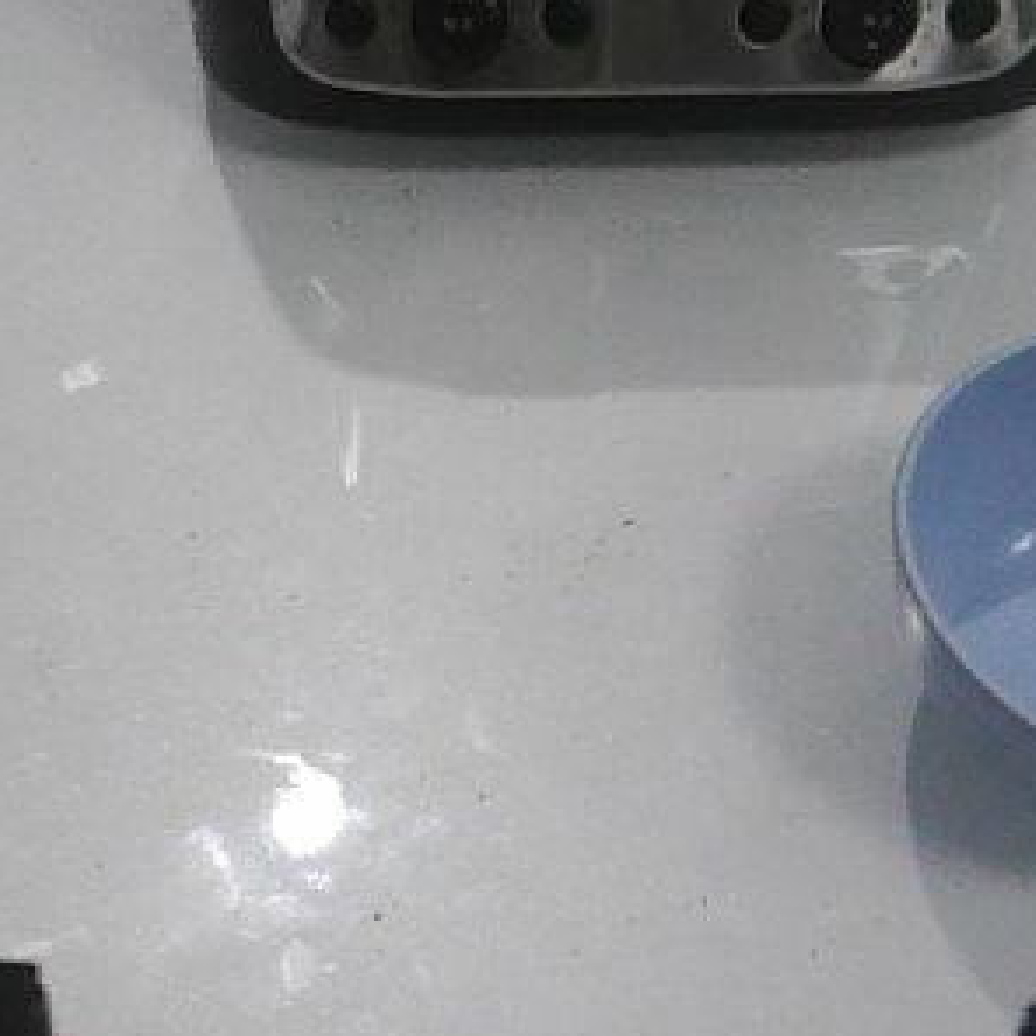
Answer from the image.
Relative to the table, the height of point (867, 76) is 3 cm.
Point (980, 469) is 3 cm above the table.
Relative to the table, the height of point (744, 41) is 4 cm.
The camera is 34 cm above the table.
